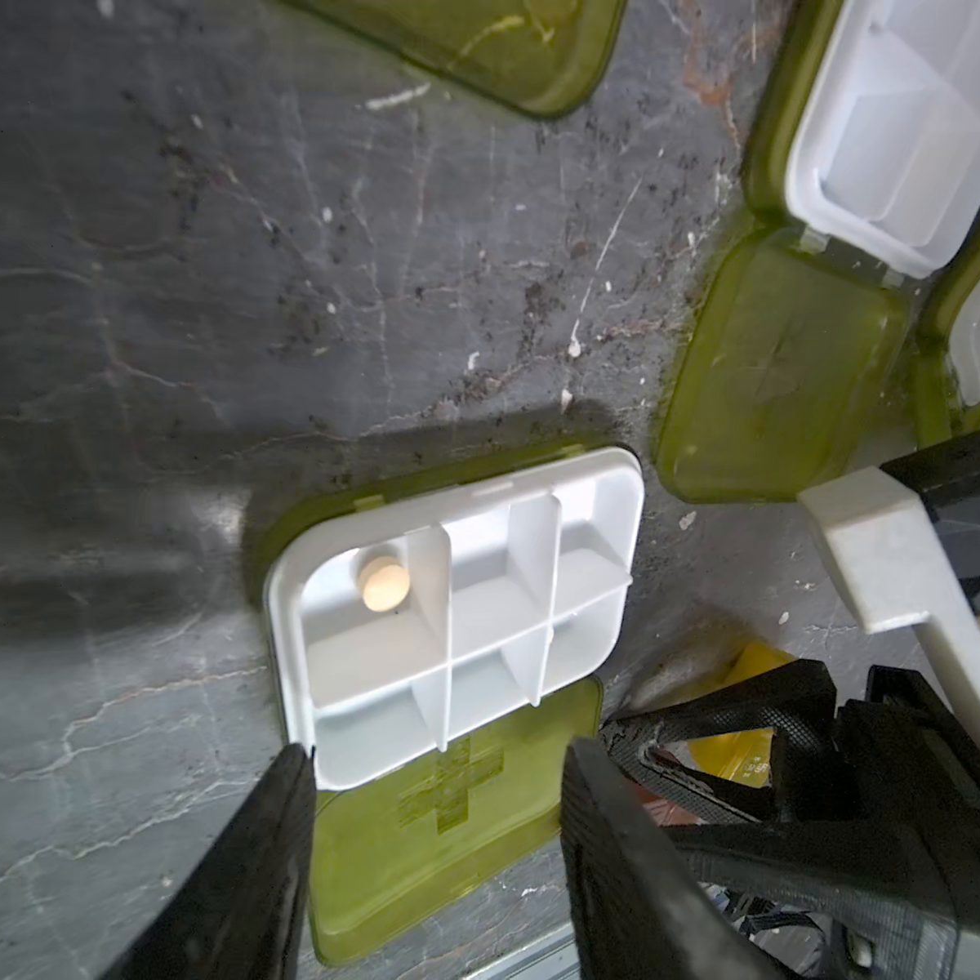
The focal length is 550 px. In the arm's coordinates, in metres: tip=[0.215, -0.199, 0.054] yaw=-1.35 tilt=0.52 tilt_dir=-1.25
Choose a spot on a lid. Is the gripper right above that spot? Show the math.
Lid: at (795, 341)
Where the gripper would land: (374, 674)
Error right in the picture: about 0.144 m
Error up in the picture: about 0.050 m
Picture right, in the arm's axes = (cos(yaw), sin(yaw)) = (cos(-1.35), sin(-1.35)) = (0.219, -0.976)
Picture up, in the arm's axes = (-sin(yaw), cos(yaw)) = (0.976, 0.219)
Move = error right * picture right + error up * picture up = 0.144 * (0.219, -0.976) + 0.050 * (0.976, 0.219) = (0.080, -0.130) m
New position = tip + move = (0.215, -0.199) + (0.080, -0.130) = (0.295, -0.329) m
Distance to move = sqrt(0.080^2 + (-0.130)^2) = 0.153 m
Lined up (within 0.02 m)? 0.153 >= 0.02, so no
